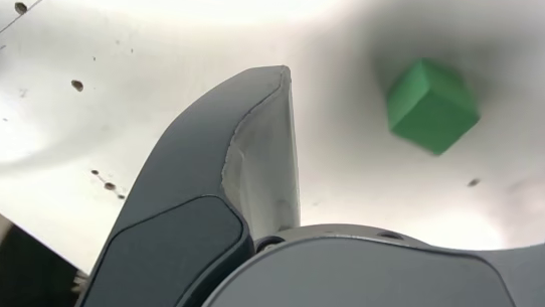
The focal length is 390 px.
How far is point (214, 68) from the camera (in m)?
0.287
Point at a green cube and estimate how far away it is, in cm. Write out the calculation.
Pixel: (432, 110)
Edges: (400, 78), (460, 137)
Span in pixels = √((460 − 400)² + (137 − 78)²) = 84 px
Physical span ≈ 5.5 cm
Distance from the camera = focal length × physical span ÷ span in pixels = 390 × 5.5 ÷ 84 = 25.5 cm
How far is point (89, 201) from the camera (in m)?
0.401
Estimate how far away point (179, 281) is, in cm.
6.2
